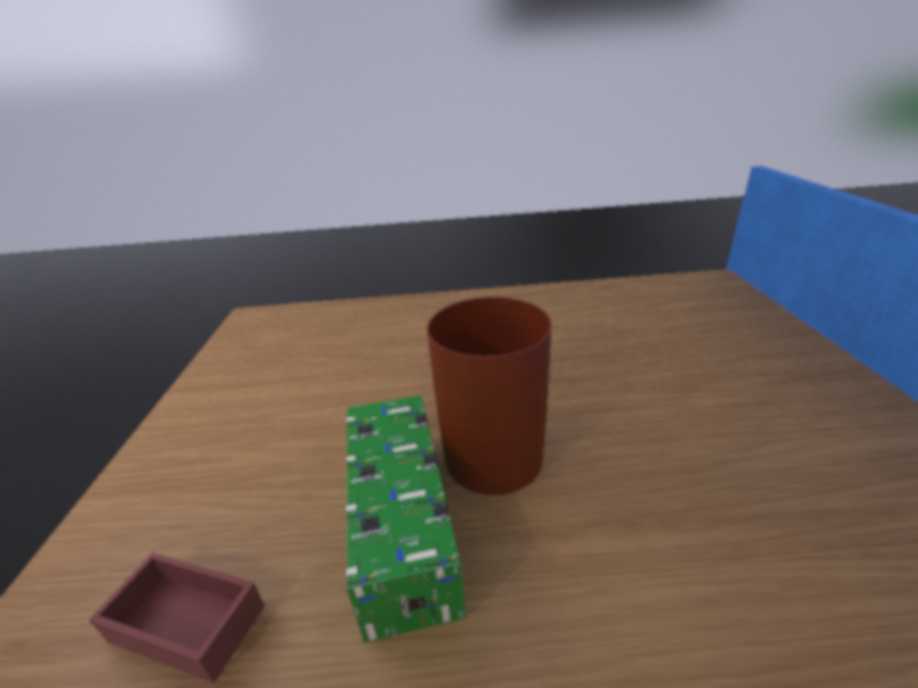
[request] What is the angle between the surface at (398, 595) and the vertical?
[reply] 0°
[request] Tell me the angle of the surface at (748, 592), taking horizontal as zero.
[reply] 0°
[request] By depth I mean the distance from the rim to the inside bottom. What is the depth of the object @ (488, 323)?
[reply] 17.3 cm
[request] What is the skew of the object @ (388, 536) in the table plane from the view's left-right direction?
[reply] 78°
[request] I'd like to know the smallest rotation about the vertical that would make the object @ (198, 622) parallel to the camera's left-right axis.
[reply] 17°
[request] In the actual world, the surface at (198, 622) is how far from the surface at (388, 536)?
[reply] 18.6 cm
